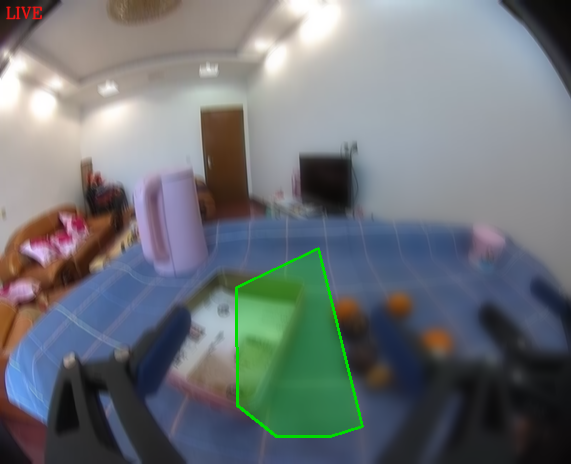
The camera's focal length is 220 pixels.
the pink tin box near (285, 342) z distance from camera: 21.9 cm
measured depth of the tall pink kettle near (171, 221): 39.7 cm
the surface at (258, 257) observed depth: 48.4 cm
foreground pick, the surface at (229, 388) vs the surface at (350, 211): the surface at (229, 388)
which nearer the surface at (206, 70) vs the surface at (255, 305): the surface at (255, 305)
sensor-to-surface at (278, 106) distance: 266.2 cm
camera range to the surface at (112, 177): 315.9 cm
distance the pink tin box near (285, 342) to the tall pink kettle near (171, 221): 32.2 cm
